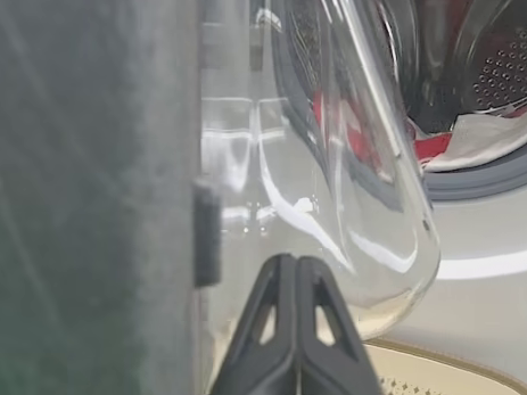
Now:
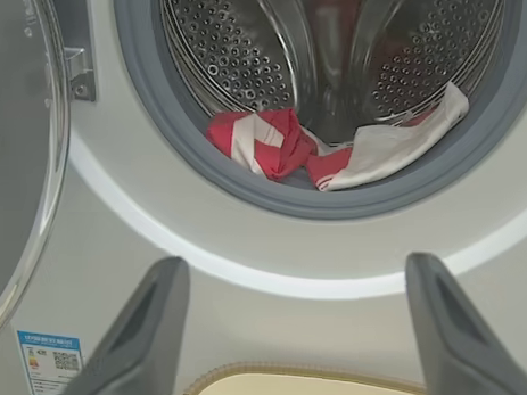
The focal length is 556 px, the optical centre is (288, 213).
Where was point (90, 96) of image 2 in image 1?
[215, 65]
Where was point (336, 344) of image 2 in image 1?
[416, 320]
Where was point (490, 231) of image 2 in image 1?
out of view
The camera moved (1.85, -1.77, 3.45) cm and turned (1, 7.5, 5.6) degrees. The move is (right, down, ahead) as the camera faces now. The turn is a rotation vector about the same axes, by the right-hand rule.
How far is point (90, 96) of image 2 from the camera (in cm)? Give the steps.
Match in image 1: (215, 65)
Lens distortion: small
Without the rotation = (215, 65) rotated by (-1, -7.5, -5.6) degrees = (126, 83)
Parallax in x = 126 - 90 = 36 px
Pixels from centre = 126 - 288 = -162 px
Depth = (focal length * move right - pixels from centre * move ahead) / parallax = (556 * 1.85 - (-162) * 3.45) / 36 = (1028.6 - (-558.9)) / 36 = 1587.5 / 36 = 44.1 cm
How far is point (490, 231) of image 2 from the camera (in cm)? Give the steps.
Match in image 1: out of view, so can't triangulate
Depth by eye ≈ 47.3 cm
